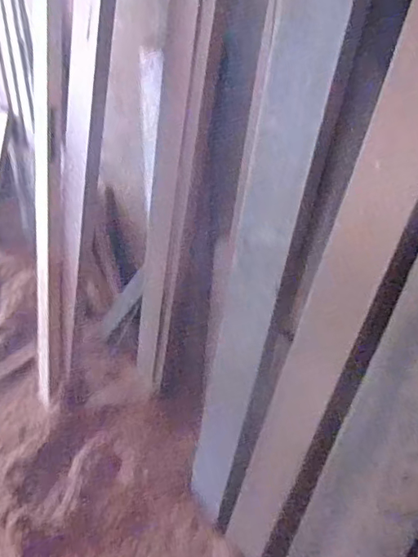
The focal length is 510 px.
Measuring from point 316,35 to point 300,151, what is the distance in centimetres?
15.5

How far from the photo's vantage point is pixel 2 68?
1.591 metres

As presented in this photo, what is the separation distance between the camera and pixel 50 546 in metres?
1.275

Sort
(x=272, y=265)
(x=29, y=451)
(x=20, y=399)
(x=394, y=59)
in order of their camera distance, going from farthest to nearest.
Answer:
(x=20, y=399) > (x=29, y=451) > (x=272, y=265) > (x=394, y=59)

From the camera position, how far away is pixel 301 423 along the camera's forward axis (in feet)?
3.199

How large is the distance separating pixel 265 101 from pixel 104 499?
1.078 meters

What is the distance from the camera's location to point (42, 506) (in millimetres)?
1325

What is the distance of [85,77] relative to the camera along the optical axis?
38.68 inches

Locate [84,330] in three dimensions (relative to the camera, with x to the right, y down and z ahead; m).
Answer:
(-0.386, 0.159, 1.581)

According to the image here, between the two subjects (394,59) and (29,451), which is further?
(29,451)

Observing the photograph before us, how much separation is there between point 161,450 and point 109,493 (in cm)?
16.5

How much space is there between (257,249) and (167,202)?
1.147 feet

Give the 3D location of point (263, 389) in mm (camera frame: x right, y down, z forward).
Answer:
(104, 212, 1010)

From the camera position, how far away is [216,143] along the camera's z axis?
99.4 cm

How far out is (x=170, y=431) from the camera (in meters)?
1.392

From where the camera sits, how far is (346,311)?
0.786 meters

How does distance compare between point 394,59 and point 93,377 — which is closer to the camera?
point 394,59

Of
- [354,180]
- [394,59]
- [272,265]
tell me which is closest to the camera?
[394,59]

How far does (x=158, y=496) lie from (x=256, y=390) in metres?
0.506

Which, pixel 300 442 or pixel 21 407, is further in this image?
pixel 21 407

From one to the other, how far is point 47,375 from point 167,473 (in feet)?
1.380

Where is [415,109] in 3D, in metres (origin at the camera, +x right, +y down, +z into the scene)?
(0.239, -0.197, 0.587)

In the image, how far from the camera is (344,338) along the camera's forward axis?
0.809 metres
